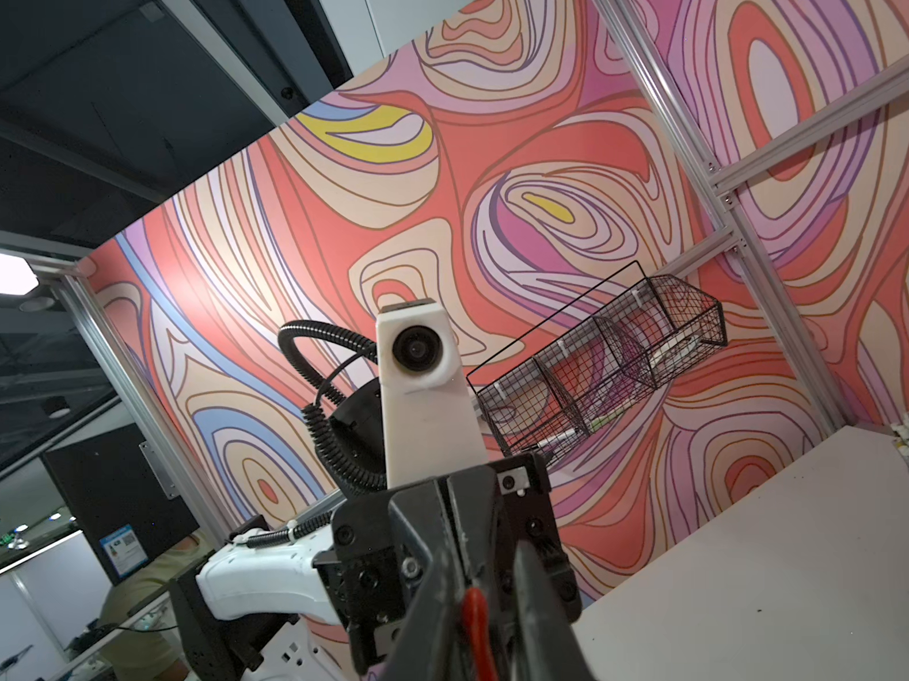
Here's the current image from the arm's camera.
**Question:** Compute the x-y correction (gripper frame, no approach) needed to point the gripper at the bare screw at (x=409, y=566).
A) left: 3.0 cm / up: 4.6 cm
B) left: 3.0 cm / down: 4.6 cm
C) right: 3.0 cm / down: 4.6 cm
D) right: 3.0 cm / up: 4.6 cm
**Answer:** B) left: 3.0 cm / down: 4.6 cm

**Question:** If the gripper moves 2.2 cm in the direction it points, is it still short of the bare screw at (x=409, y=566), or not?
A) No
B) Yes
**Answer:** B) Yes

